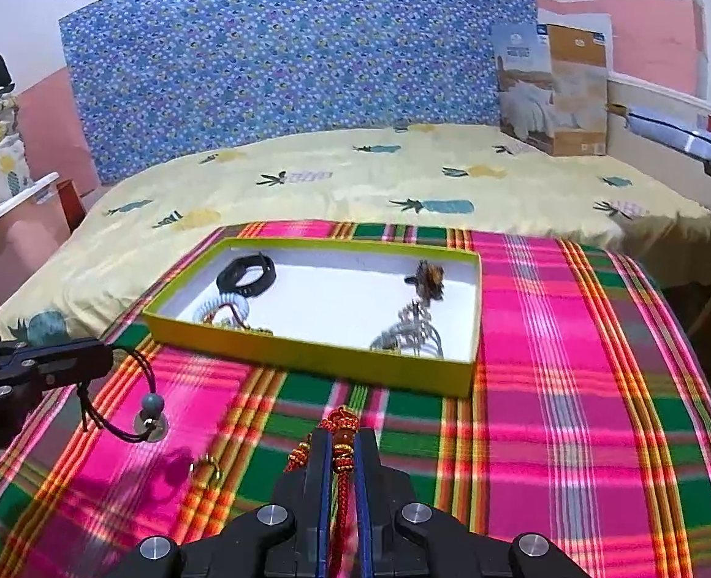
Which is at less depth: the point at (x=527, y=94) or the blue bead at (x=152, y=405)? Tell me briefly. The blue bead at (x=152, y=405) is nearer.
Between the point at (x=441, y=525) and the shallow yellow-rimmed box at (x=305, y=354), which is at greater depth? Tell me briefly. The shallow yellow-rimmed box at (x=305, y=354) is further away.
From where this photo was taken, how far away is the plaid cloth at (x=556, y=394)? (Unit: metres) Tell me briefly. About 0.236 metres.
Distance of the plaid cloth at (x=556, y=394) relative to the blue bead at (x=152, y=405)? (Unit: metres) Tell me briefly. Somewhere around 0.257 metres.
Who is nearer to the camera, the point at (x=293, y=327) or the point at (x=65, y=528)? Tell me briefly. The point at (x=65, y=528) is nearer.
